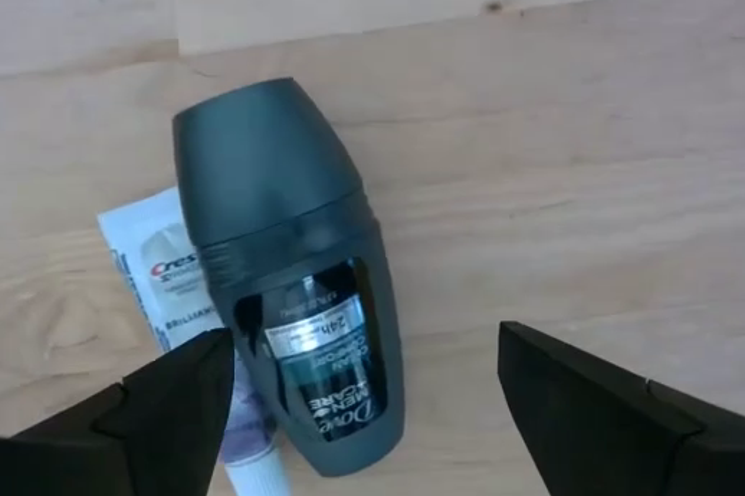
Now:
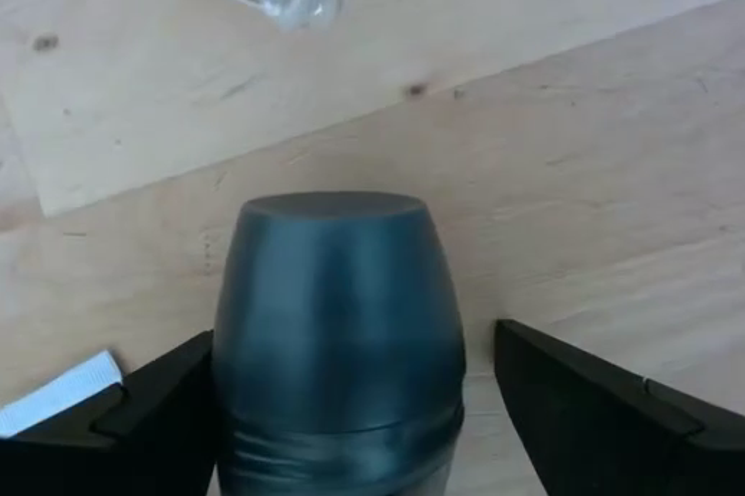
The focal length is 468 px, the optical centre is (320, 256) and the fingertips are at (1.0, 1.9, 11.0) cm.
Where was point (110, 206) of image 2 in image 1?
[239, 55]
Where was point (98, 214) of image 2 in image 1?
[228, 61]
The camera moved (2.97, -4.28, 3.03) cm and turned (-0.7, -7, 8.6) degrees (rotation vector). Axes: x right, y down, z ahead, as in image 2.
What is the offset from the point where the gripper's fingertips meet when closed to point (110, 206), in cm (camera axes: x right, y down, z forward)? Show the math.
Match in image 1: (239, 55)
Lens distortion: small
Without the rotation = (239, 55) rotated by (0.7, 7, -8.6) degrees = (267, 62)
Disparity in x = 267 - 110 = 157 px
Pixels from centre = 267 - 320 = -53 px
Depth = (focal length * move right - pixels from centre * move ahead) / disparity = (468 * 2.97 - (-53) * 3.03) / 157 = (1389.96 - (-160.59)) / 157 = 1550.55 / 157 = 9.9 cm
Right of the camera = (x - centre x) * depth / focal length = (110 - 320) * 9.9 / 468 = -4.4 cm
Down from the camera = (y - centre y) * depth / focal length = (206 - 256) * 9.9 / 468 = -1.1 cm
Offset = (right, down, depth) - fingertips = (-4.4, -1.1, 9.9) - (1.0, 1.9, 11.0) = (-5.4, -3.0, -1.1) cm
Would closing now pinch that exact spot? no
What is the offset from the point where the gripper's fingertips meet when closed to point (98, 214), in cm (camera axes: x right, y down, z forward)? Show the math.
Match in image 1: (228, 61)
Lens distortion: small
Without the rotation = (228, 61) rotated by (0.7, 7, -8.6) degrees = (258, 70)
Disparity in x = 258 - 98 = 160 px
Pixels from centre = 258 - 320 = -62 px
Depth = (focal length * move right - pixels from centre * move ahead) / disparity = (468 * 2.97 - (-62) * 3.03) / 160 = (1389.96 - (-187.86)) / 160 = 1577.82 / 160 = 9.9 cm
Right of the camera = (x - centre x) * depth / focal length = (98 - 320) * 9.9 / 468 = -4.7 cm
Down from the camera = (y - centre y) * depth / focal length = (214 - 256) * 9.9 / 468 = -0.9 cm
Offset = (right, down, depth) - fingertips = (-4.7, -0.9, 9.9) - (1.0, 1.9, 11.0) = (-5.7, -2.8, -1.1) cm
Would closing now pinch that exact spot? no
